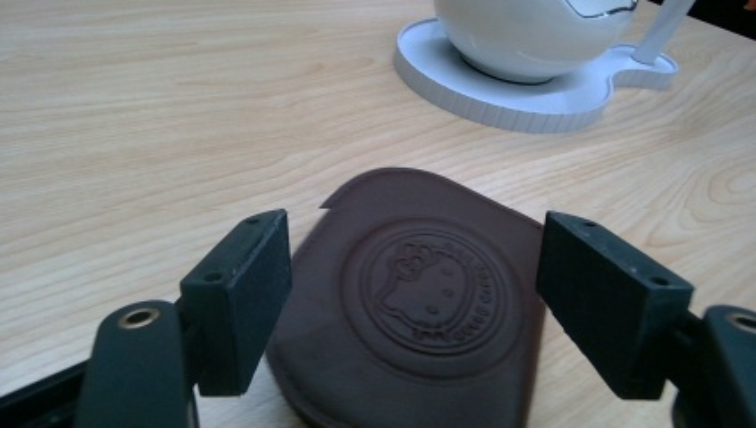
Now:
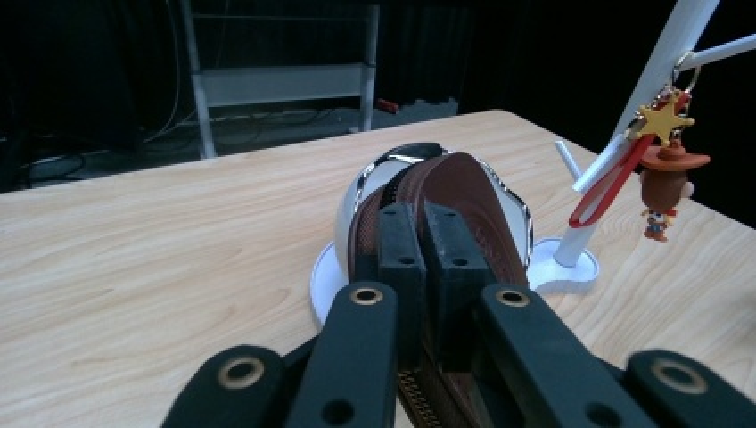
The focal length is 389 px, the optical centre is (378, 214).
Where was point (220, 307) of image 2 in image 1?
[308, 63]
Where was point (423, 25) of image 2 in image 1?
out of view
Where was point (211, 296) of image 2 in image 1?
[297, 55]
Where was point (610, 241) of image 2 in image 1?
[681, 61]
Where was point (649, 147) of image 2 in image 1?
out of view
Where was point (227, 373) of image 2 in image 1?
on the gripper
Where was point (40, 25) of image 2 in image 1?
out of view
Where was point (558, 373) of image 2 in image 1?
on the gripper
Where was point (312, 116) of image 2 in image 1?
hidden
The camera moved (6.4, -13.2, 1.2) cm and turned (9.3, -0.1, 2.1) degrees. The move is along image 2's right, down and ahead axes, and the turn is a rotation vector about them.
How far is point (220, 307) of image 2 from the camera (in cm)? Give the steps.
In image 1: (308, 63)
Lens distortion: small
Corrected for the turn = (308, 63) rotated by (-9.3, 0.1, -2.1) degrees = (308, 134)
Shift in y = 134 − 307 = -173 px
Pixels from centre = 134 − 214 = -80 px
Depth = (focal length × move down − pixels from centre × move ahead) / shift = (389 × (-13.2) − (-80) × 1.2) / (-173) = (-5134.8 − (-96)) / (-173) = -5038.8 / (-173) = 29.1 cm
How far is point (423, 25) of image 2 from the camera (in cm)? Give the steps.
In image 1: out of view, so can't triangulate
Estimated depth ≈ 221.3 cm
